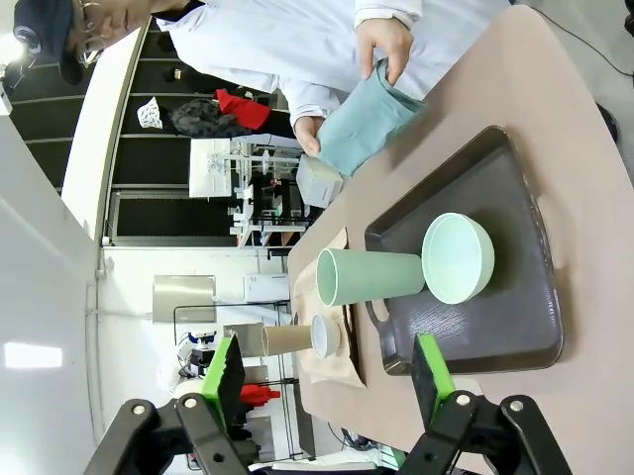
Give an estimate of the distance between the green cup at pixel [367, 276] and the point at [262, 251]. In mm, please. 4415 millimetres
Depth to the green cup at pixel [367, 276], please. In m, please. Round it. 0.51 metres
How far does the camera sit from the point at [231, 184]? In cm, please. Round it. 350 centimetres
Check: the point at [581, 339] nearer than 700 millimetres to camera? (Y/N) Y
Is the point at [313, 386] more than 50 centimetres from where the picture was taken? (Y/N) Y
